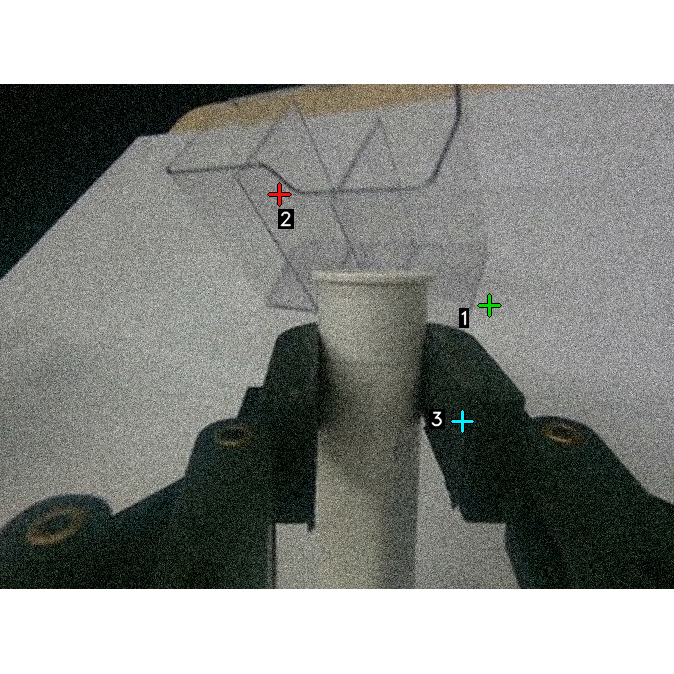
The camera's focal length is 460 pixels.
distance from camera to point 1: 23 cm.
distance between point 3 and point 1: 16 cm.
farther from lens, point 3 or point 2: Point 2.
